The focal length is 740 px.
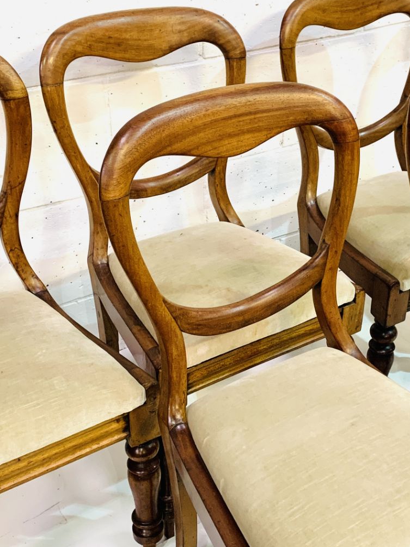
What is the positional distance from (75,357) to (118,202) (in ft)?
1.18

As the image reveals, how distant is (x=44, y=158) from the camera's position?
160cm

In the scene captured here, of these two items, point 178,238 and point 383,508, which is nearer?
point 383,508

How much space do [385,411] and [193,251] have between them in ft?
1.69

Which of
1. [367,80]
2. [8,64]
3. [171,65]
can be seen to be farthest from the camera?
[367,80]

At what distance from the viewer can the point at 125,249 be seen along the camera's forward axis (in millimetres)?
1032

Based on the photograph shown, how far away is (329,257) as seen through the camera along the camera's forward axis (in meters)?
1.22

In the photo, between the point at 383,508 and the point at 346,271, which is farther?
the point at 346,271

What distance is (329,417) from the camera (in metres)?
1.11

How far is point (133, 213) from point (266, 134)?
72 centimetres

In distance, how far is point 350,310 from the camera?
143cm

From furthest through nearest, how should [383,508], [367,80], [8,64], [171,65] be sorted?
[367,80] > [171,65] > [8,64] > [383,508]

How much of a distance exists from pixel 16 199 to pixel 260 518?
76 centimetres

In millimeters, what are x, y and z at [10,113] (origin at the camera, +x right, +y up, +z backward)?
(-344, 285, -1328)

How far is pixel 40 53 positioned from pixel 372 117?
92 centimetres

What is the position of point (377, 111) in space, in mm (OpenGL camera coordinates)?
(468, 441, -1963)

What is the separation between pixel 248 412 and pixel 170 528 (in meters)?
0.52

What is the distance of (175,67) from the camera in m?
1.63

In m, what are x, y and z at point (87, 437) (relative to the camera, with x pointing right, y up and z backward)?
(-0.19, -0.26, -1.23)

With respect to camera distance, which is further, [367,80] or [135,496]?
[367,80]

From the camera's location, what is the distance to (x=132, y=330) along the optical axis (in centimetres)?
137

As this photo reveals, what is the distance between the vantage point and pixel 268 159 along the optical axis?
1862mm

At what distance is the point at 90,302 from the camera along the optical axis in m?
1.83
